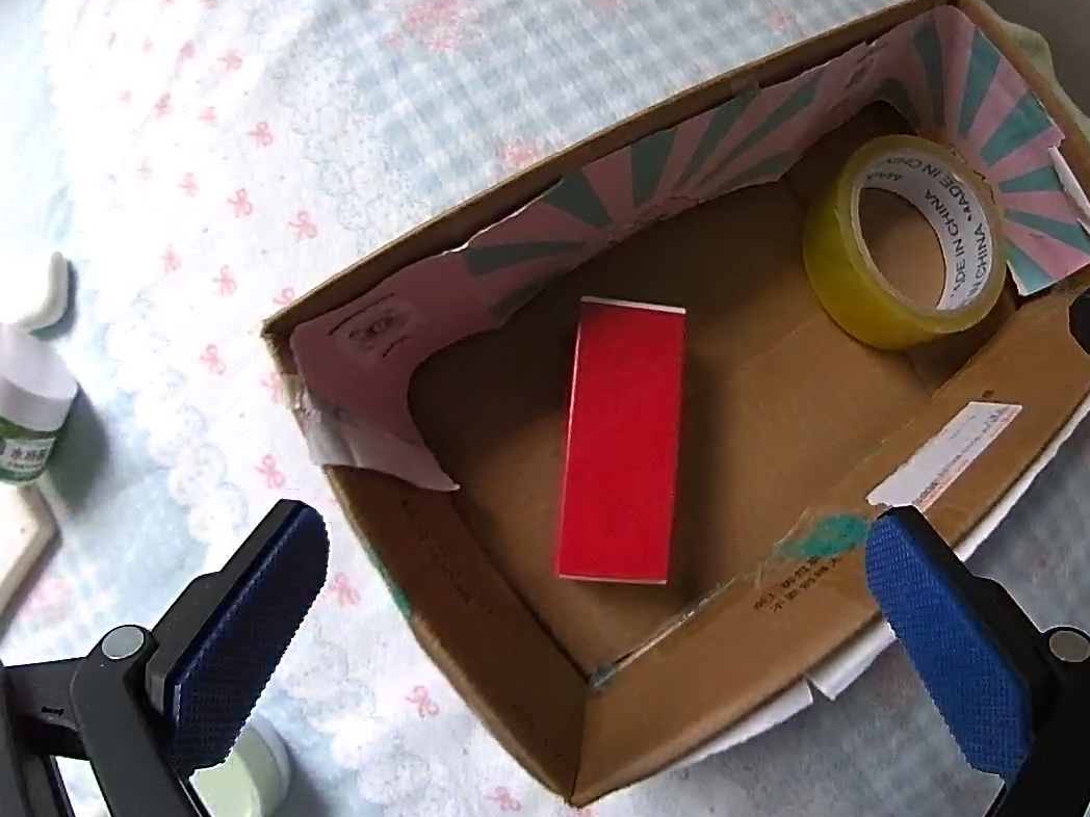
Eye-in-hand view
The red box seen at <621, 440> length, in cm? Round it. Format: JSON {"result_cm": 10}
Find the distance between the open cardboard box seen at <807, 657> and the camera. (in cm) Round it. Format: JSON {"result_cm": 16}
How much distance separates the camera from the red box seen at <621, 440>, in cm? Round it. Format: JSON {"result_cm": 23}
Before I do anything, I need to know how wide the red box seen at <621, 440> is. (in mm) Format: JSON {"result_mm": 42}
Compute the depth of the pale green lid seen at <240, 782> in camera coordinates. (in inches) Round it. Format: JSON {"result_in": 7}
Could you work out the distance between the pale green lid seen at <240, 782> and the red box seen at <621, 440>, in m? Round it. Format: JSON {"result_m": 0.22}
